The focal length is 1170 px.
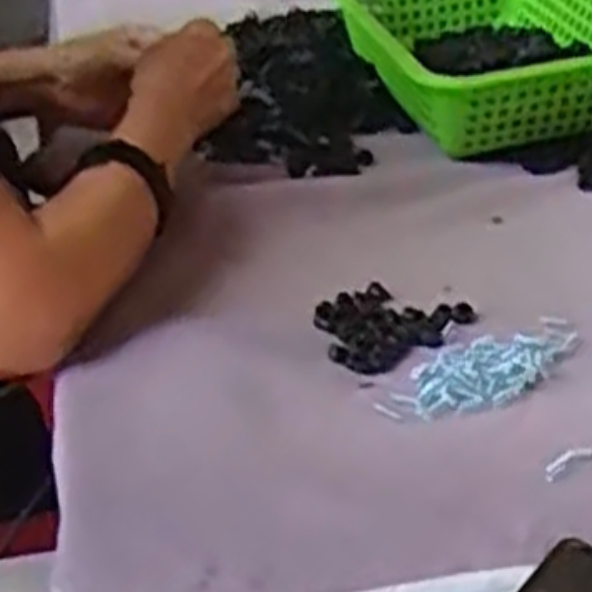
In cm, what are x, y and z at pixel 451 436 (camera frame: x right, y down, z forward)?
(8.7, 7.9, 65.5)

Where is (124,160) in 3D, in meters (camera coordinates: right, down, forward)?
(-0.113, -0.087, 0.783)

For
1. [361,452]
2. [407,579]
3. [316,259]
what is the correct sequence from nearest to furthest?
[407,579], [361,452], [316,259]

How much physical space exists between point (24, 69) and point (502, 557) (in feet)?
2.18

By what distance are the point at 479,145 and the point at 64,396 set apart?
412 mm

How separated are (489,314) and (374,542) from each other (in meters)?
0.23

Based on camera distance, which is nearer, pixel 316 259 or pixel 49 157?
pixel 316 259

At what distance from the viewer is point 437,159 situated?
0.95m

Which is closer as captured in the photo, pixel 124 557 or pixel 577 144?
pixel 124 557

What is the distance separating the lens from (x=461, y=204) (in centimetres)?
88.3

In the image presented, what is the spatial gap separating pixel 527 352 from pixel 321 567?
22.8cm

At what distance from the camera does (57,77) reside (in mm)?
1005

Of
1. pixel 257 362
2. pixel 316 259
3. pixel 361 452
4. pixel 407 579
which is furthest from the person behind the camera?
pixel 316 259

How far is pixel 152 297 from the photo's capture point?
2.613 feet

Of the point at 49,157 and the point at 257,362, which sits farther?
the point at 49,157

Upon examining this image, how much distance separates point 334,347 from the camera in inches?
28.32

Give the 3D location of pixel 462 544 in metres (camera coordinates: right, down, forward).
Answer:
(0.083, 0.123, 0.573)

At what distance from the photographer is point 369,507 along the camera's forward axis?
0.59m

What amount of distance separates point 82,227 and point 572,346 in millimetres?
312

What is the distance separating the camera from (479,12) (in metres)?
1.12

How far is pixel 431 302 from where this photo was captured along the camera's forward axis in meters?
0.77

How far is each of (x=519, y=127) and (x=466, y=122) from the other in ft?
0.15

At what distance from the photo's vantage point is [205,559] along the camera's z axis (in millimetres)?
561
